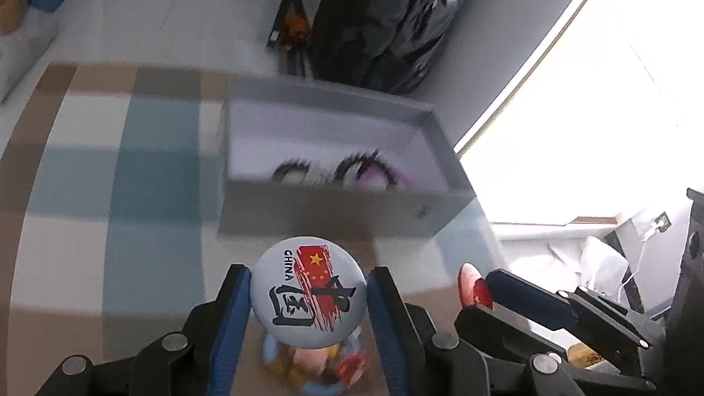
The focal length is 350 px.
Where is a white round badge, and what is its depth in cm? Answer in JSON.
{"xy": [309, 289], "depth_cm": 11.4}
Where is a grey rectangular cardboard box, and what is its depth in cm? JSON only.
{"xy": [275, 119], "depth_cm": 27.0}
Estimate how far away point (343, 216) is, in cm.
22.4
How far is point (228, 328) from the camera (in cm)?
8.5
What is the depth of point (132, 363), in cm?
6.6
